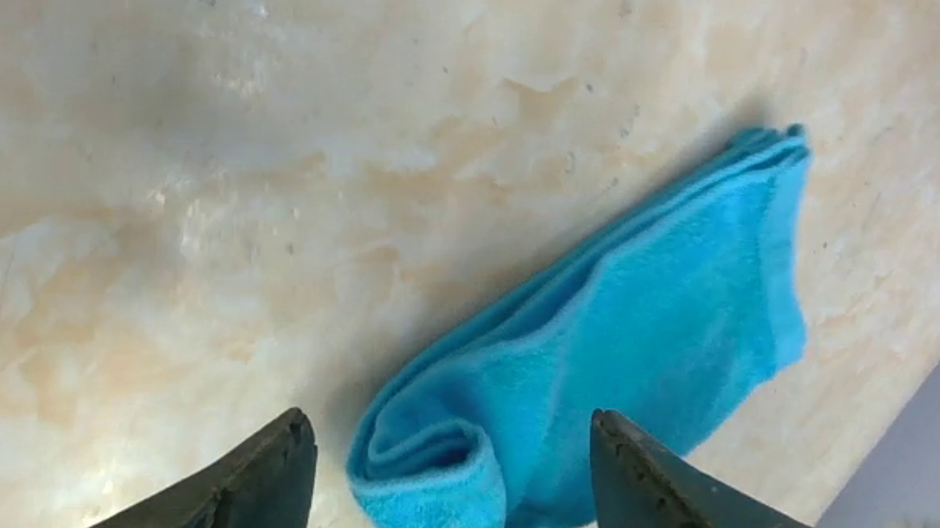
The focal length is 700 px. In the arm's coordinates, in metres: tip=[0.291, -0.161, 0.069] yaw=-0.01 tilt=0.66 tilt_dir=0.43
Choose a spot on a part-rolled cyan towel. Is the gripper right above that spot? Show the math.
Part-rolled cyan towel: at (628, 352)
Going straight down, the gripper lands at: (322, 303)
Offset right in the image ≈ 0.118 m
Offset up in the image ≈ -0.057 m
Image right, in the arm's axes = (cos(yaw), sin(yaw)) = (cos(-0.01), sin(-0.01)) = (1.000, -0.010)
Image up, in the arm's axes = (-sin(yaw), cos(yaw)) = (0.010, 1.000)
Move = offset right · image right + offset up · image up = 0.118 · (1.000, -0.010) + (-0.057) · (0.010, 1.000) = (0.117, -0.058) m
New position = tip + move = (0.291, -0.161) + (0.117, -0.058) = (0.408, -0.219) m
Length of the move = √(0.117² + (-0.058)²) = 0.131 m
Lined up (within 0.02 m)? 0.131 ≥ 0.02, so no
